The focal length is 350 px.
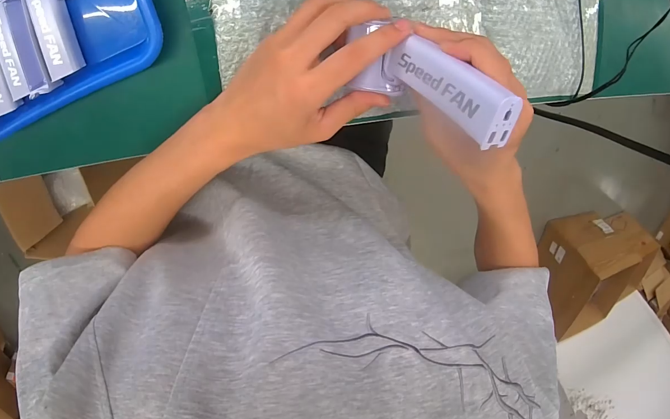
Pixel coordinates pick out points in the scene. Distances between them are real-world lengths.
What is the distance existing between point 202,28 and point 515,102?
24.0 cm

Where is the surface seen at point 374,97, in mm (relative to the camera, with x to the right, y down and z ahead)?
(31, -81, 243)

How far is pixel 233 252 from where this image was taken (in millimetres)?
277

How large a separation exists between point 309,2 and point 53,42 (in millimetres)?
220

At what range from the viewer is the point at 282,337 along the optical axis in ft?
0.648

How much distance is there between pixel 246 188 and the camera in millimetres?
354

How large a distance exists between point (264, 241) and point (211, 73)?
149 millimetres

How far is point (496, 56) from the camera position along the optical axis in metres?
0.194

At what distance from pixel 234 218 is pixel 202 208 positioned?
0.076 m

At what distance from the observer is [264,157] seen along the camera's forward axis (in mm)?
365

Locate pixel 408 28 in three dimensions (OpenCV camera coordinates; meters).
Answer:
(0.053, -0.119, 0.205)

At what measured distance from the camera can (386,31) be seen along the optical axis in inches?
7.86

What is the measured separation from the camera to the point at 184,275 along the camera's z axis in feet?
0.833

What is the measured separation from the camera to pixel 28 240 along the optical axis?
663 mm

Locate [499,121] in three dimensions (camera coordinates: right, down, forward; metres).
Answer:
(0.090, -0.044, 0.167)

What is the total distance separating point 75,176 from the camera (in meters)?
0.844

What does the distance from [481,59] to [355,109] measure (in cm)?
10.2
